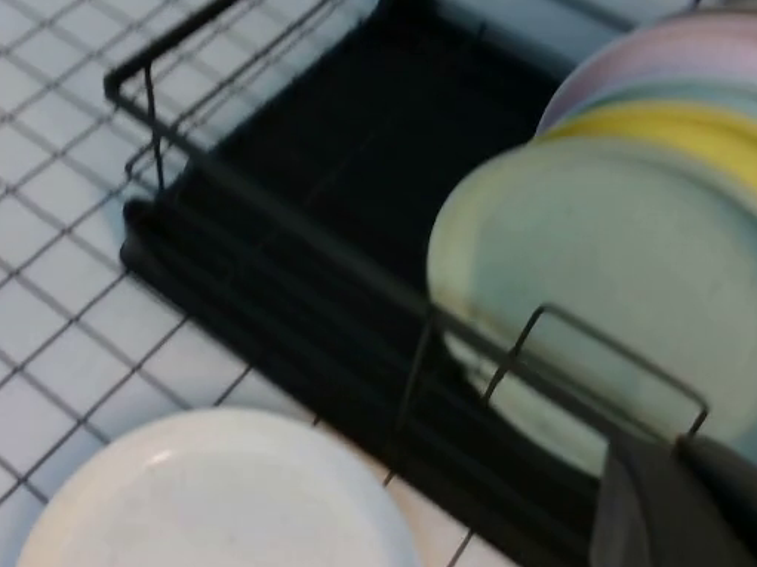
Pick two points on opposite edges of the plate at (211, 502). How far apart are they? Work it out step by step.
True size ≈ 15.4 cm
Edge pixels: (51, 504), (393, 504)
Size in pixels = 393 - 51 = 342 px
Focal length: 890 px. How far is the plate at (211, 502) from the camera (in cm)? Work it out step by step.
Depth = focal length × true size / size in pixels = 890 × 15.4 / 342 = 40.1 cm
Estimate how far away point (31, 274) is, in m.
0.468
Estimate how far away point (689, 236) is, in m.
0.356
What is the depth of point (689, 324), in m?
0.372
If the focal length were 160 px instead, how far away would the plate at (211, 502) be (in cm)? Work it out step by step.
Depth = focal length × true size / size in pixels = 160 × 15.4 / 342 = 7.2 cm
